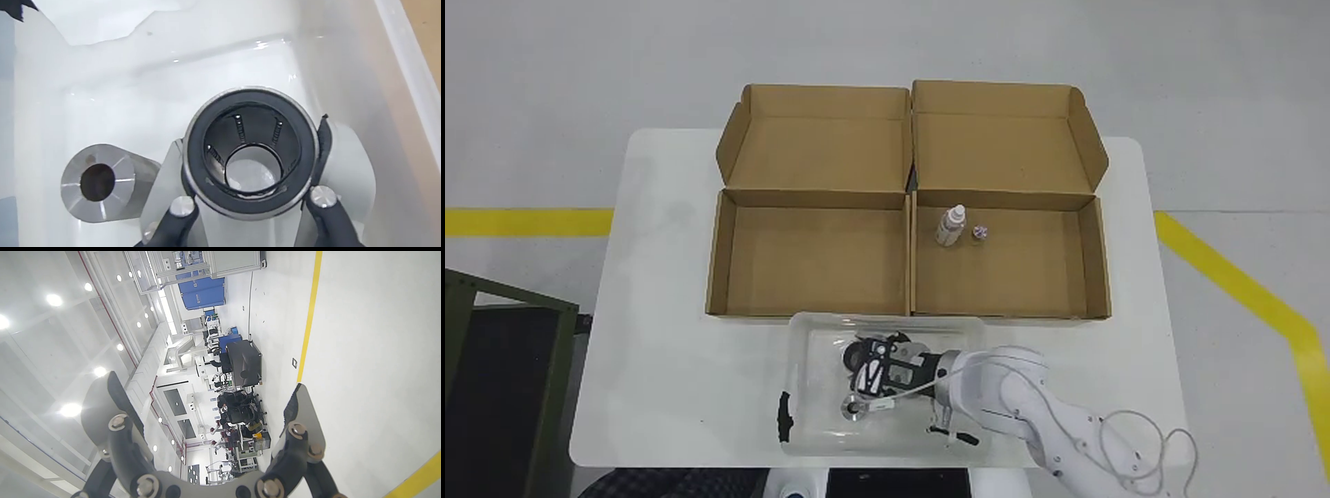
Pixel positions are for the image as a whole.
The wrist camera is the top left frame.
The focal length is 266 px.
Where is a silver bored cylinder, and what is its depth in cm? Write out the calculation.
Position in the image: (97, 190)
Opposite edges: (91, 222), (120, 148)
Apparent span = √((120 - 91)² + (222 - 148)²) = 79 px
Actual span ≈ 3.7 cm
Depth = focal length · actual span / apparent span = 266 · 3.7 / 79 = 12.5 cm
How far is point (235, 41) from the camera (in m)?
0.188
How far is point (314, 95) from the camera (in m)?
0.180
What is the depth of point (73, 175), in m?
0.128
